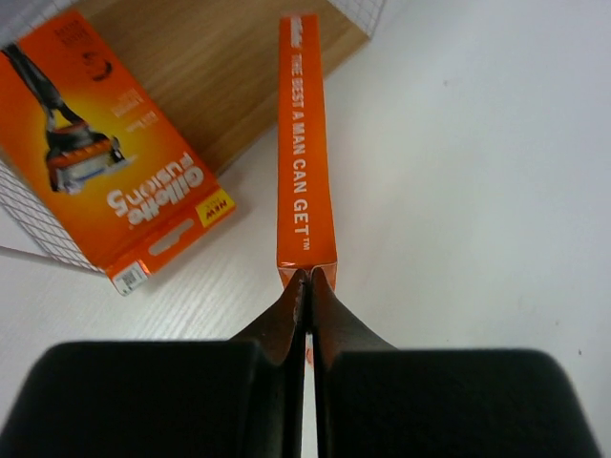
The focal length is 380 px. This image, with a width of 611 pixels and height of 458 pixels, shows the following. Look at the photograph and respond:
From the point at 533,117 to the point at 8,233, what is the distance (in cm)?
45.4

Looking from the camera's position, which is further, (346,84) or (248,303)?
(346,84)

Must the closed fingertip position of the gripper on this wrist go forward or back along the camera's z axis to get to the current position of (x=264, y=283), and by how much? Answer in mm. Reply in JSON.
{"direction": "forward", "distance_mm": 141}

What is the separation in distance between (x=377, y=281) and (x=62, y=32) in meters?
0.303

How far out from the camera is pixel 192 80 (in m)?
0.303

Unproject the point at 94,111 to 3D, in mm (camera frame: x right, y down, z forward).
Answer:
(-154, -85, 263)

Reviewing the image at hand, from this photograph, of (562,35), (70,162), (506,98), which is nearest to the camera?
(70,162)

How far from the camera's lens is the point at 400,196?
1.040ft

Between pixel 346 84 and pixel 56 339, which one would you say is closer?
pixel 56 339

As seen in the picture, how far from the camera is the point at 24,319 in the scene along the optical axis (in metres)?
0.266

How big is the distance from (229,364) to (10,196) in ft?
0.901

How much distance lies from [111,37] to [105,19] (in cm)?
1.8

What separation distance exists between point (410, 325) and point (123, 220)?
22.5 cm

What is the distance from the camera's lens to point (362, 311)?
0.965 feet

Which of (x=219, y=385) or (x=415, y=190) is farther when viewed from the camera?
(x=415, y=190)

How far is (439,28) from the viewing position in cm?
35.7

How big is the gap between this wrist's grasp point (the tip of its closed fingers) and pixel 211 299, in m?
0.157

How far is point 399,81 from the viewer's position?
34.0 cm

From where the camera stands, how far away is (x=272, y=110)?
0.307 meters

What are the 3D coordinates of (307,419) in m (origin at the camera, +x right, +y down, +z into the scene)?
(-0.001, 0.041, 0.081)

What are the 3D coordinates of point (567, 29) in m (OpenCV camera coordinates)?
(0.260, -0.204, 0.375)

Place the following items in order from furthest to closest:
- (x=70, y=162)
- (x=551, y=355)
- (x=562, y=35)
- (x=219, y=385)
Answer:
(x=562, y=35) > (x=551, y=355) > (x=70, y=162) > (x=219, y=385)

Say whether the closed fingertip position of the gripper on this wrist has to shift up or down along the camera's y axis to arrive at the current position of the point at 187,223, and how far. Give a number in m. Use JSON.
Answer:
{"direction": "up", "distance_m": 0.023}

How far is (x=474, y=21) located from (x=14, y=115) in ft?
1.317

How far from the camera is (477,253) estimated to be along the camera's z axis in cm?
31.4

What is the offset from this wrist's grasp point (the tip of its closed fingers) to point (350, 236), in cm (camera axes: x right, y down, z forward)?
(3.4, -1.4, 15.6)

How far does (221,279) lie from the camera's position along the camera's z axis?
28.7 cm
